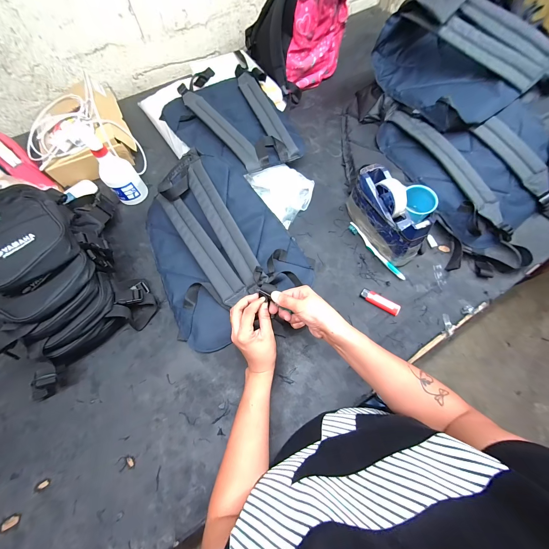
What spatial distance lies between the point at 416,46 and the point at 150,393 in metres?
1.11

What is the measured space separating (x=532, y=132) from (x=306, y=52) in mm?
642

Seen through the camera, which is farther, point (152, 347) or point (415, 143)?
point (415, 143)

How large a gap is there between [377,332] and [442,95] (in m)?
0.60

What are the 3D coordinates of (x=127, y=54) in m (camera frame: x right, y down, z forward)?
(-0.510, -0.764, 0.804)

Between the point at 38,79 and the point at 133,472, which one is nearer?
the point at 133,472

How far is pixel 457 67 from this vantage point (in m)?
0.62

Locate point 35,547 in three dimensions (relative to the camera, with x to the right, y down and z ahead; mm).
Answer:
(-366, 419, 355)

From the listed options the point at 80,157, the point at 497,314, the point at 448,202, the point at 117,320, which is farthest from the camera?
the point at 497,314

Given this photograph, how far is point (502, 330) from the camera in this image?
1.23m

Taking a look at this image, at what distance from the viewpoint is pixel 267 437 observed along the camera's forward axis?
1.160ft

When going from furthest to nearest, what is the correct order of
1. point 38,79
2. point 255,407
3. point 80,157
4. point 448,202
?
point 38,79 → point 80,157 → point 448,202 → point 255,407

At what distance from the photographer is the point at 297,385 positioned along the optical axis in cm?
43.5

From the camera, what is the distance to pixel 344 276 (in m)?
0.53

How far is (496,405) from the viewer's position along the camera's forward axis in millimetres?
1110

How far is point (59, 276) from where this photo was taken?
0.40 metres

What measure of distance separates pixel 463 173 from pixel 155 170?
824mm

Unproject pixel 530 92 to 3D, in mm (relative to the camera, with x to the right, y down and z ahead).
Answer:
(621, -442, 562)

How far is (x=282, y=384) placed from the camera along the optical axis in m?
0.44

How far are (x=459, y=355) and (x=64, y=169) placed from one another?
1.77 m

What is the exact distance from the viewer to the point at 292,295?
388 mm

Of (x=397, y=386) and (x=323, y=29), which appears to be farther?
(x=323, y=29)

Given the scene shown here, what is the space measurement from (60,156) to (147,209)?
10.64 inches
